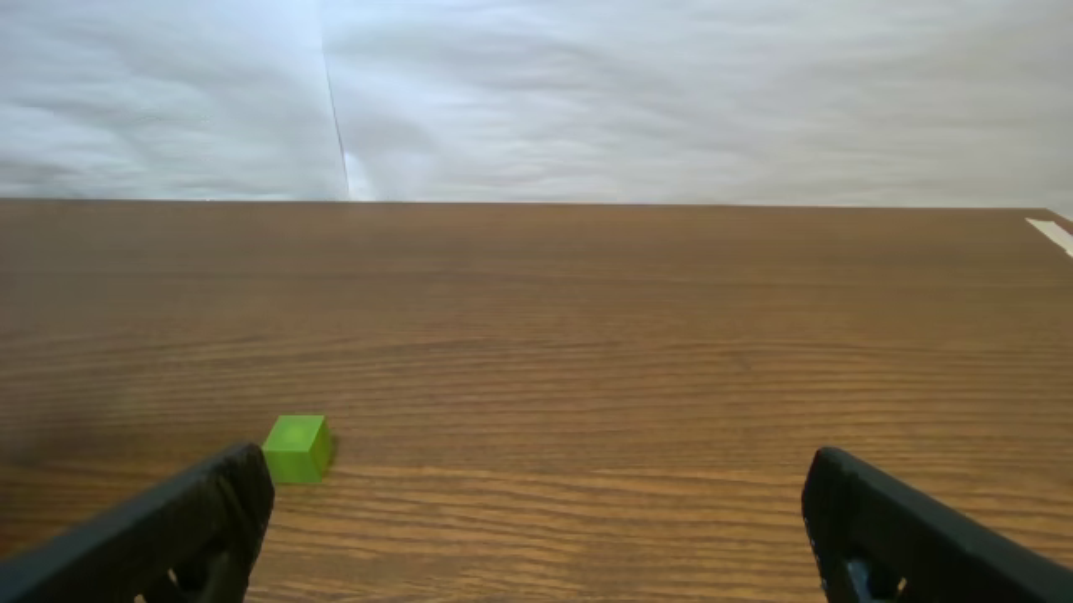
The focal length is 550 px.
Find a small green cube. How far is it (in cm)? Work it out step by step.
Location: (295, 446)
Opposite edges: (296, 416), (296, 481)
Size in pixels = 481 - 416 = 65 px
Real size ≈ 3.5 cm
Depth = focal length · real size / size in pixels = 550 · 3.5 / 65 = 29.6 cm
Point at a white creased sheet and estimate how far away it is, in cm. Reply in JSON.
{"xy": [165, 101], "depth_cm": 58.3}
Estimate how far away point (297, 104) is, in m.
0.581
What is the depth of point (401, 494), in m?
0.295
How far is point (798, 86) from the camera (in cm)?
55.8
